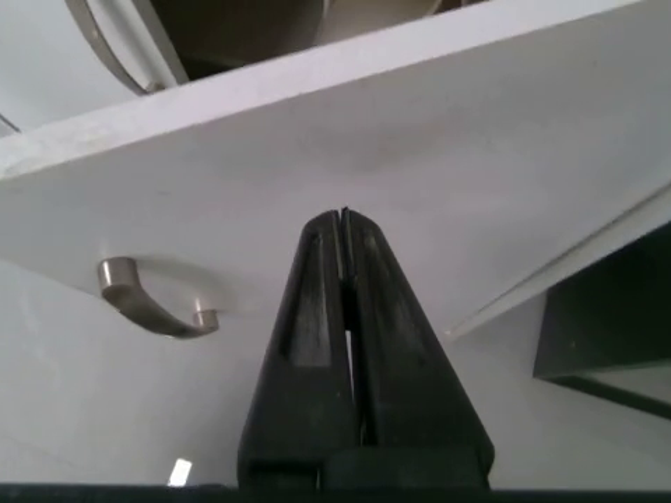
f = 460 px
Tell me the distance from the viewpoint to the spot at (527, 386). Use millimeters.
847

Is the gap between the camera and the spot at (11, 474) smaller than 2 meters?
Yes

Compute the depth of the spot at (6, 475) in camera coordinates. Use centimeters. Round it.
85

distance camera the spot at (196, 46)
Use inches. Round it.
16

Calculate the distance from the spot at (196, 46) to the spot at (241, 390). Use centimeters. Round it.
67

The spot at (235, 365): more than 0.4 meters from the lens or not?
Yes

